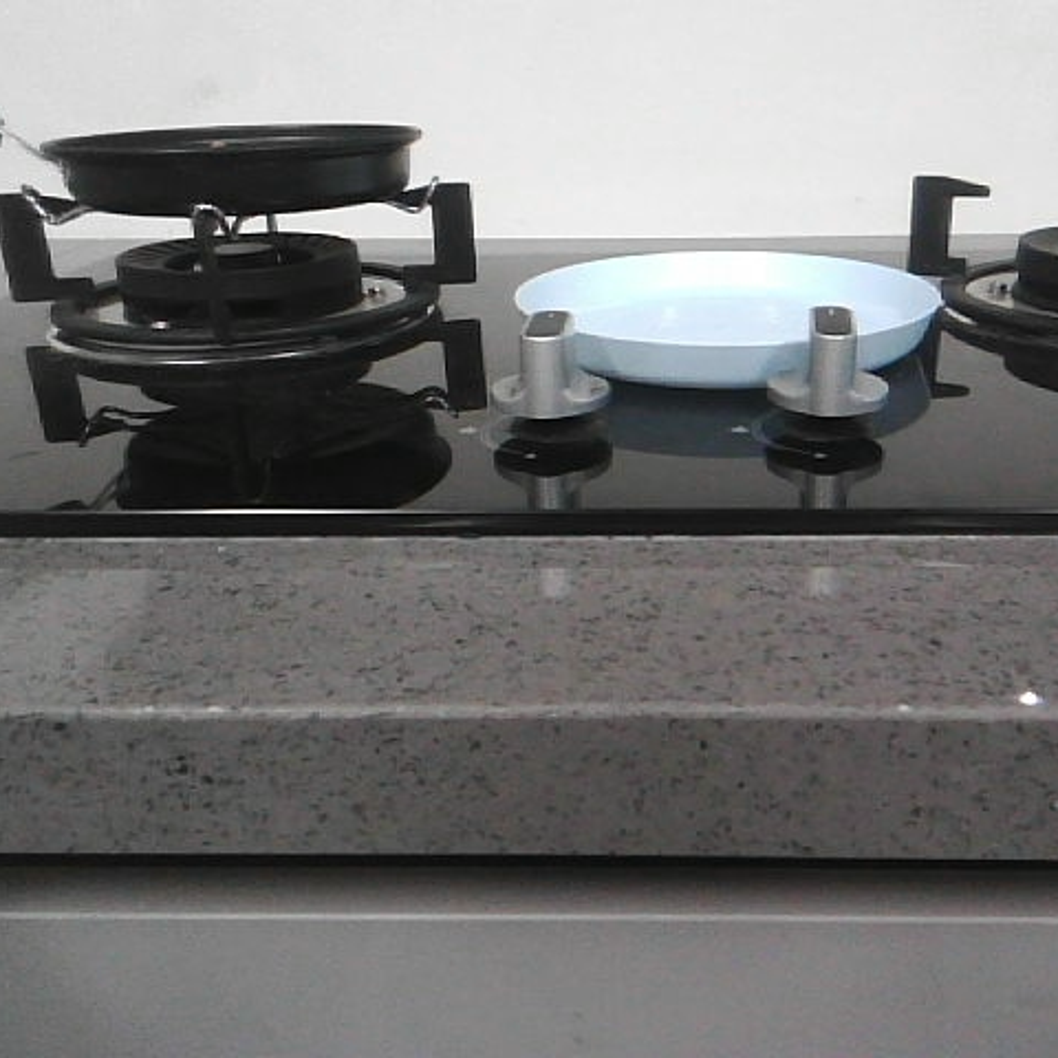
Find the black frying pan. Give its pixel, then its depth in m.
(188, 168), 0.438 m
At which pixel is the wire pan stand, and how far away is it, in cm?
(422, 201), 53.3 cm
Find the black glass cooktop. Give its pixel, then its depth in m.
(973, 437), 0.835 m
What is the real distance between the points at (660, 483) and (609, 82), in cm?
29.7
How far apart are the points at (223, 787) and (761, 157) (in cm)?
63.4
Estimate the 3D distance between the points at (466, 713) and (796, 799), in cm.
7.6
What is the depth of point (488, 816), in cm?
24.5
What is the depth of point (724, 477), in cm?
85.9
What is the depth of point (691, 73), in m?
0.748
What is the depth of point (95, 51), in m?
0.756
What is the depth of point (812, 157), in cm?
76.4
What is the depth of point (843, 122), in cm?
75.6
